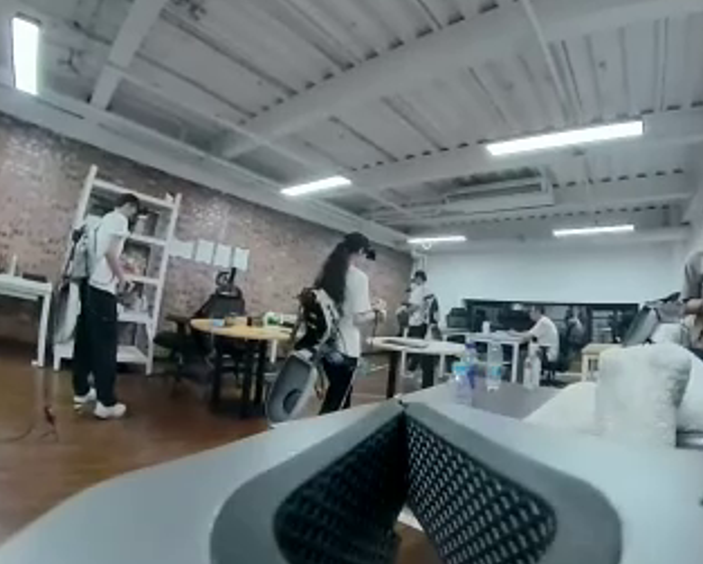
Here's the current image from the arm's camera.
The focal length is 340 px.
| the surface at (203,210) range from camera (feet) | 14.3 |
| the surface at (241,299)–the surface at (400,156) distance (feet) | 8.8 |
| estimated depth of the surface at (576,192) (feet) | 13.4 |
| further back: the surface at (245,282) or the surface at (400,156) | surface at (245,282) |
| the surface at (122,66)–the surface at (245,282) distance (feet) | 10.3 |
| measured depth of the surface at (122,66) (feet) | 7.2 |
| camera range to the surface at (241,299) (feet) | 13.5 |
